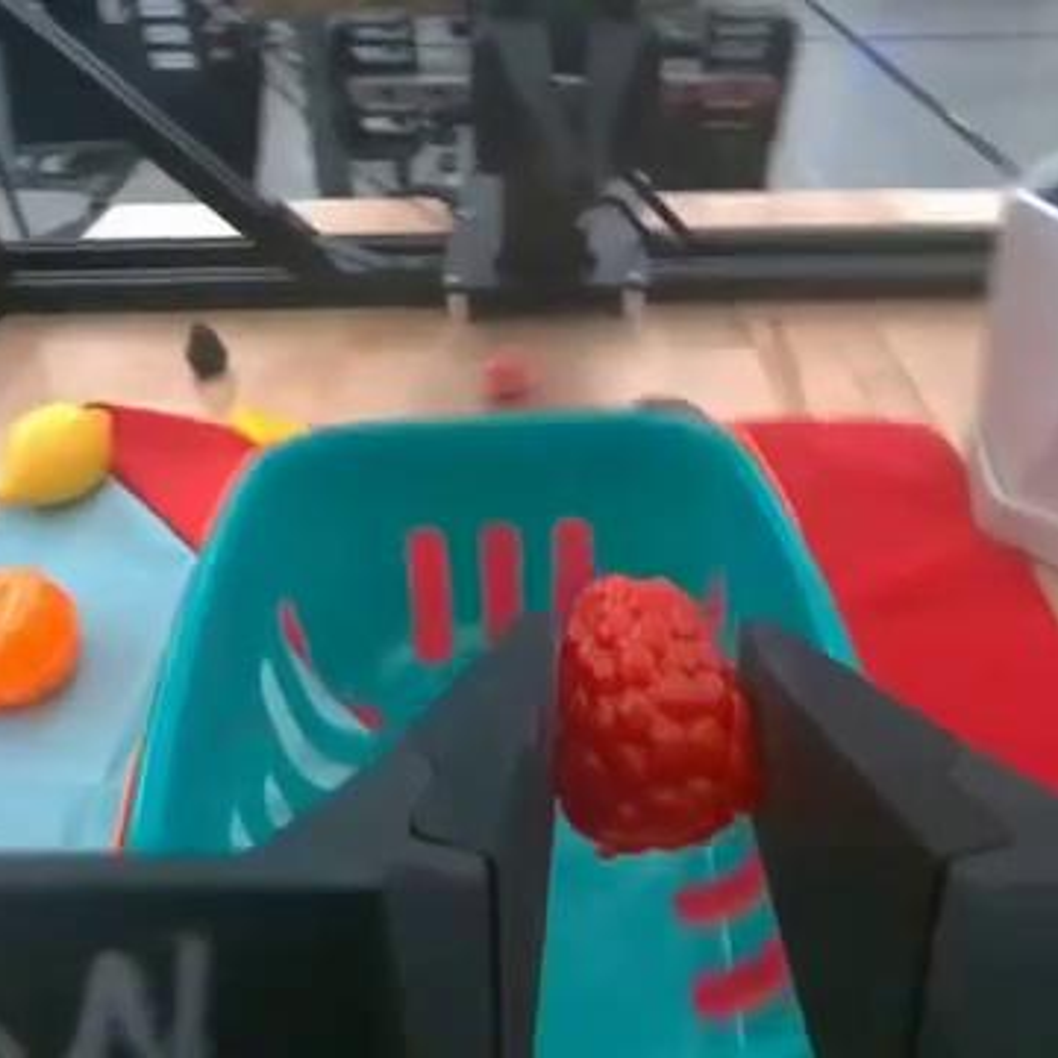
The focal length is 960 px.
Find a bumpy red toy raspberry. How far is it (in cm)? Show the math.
Position in the image: (642, 715)
Edges: (656, 580), (656, 847)
Span in the image = 847 − 580 = 267 px
Actual span ≈ 3.0 cm
Distance = focal length × actual span ÷ span in the image = 960 × 3.0 ÷ 267 = 10.8 cm
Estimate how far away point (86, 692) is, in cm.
35.2
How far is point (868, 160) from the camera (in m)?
2.981
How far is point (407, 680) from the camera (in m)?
0.352
